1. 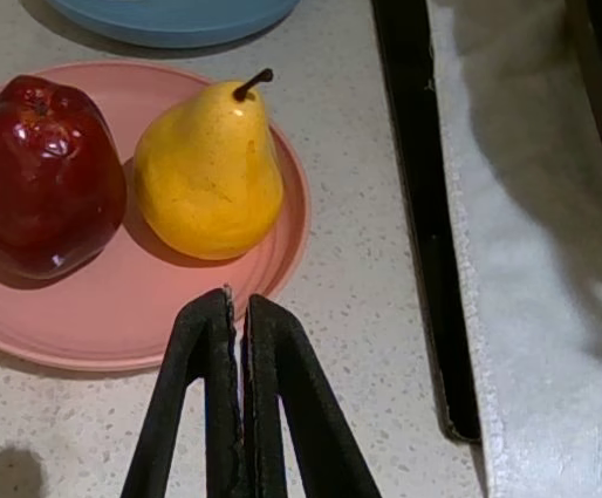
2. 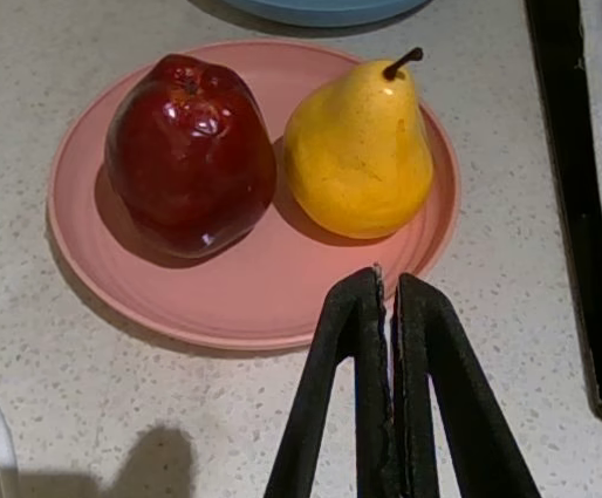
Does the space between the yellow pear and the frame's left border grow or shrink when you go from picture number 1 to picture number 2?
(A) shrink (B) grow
B
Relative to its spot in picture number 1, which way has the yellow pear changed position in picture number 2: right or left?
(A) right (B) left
A
